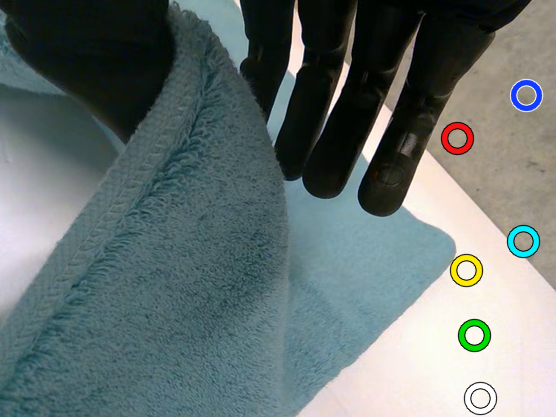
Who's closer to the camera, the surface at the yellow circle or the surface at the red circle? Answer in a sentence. Between the surface at the yellow circle and the surface at the red circle, the lens is nearest to the surface at the yellow circle.
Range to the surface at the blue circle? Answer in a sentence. The surface at the blue circle lies at roughly 53.7 cm from the camera.
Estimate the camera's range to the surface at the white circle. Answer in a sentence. Along the camera's viewing axis, the surface at the white circle is 28.2 cm out.
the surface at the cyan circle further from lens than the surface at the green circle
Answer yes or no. Yes.
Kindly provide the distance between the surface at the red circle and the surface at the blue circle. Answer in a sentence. The vector from the surface at the red circle to the surface at the blue circle has a length of 11.6 cm.
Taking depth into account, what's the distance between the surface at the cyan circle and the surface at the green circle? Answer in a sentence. The distance of the surface at the cyan circle from the surface at the green circle is about 36.6 cm.
